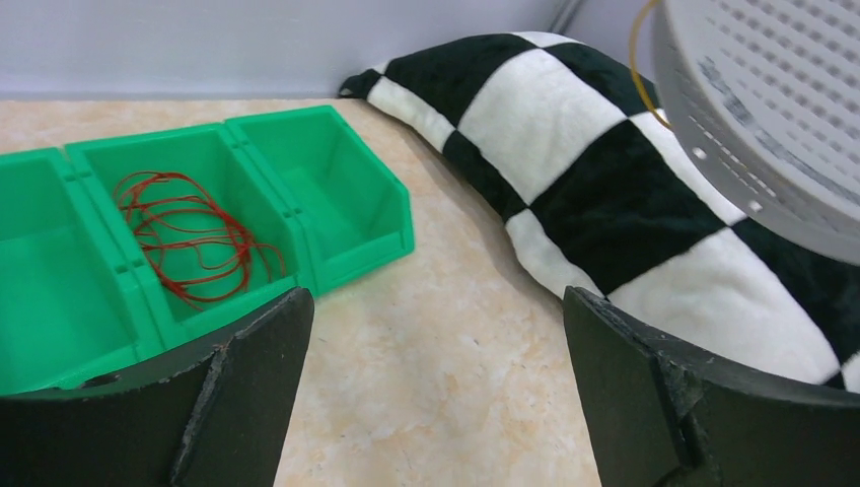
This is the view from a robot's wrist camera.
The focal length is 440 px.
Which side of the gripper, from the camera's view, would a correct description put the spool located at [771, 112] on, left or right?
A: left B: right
B
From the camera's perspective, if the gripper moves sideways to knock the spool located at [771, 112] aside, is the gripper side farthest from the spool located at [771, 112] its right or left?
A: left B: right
A
